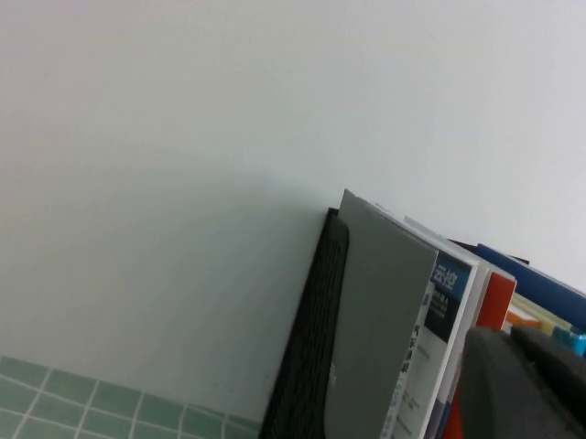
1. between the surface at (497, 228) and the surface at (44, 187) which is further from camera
the surface at (497, 228)
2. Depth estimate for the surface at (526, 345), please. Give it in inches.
4.0 inches
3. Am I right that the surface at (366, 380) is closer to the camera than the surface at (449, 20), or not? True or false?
true
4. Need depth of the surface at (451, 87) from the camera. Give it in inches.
23.5 inches
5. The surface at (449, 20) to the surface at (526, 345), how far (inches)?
21.4 inches
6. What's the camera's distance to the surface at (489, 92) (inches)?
23.8 inches
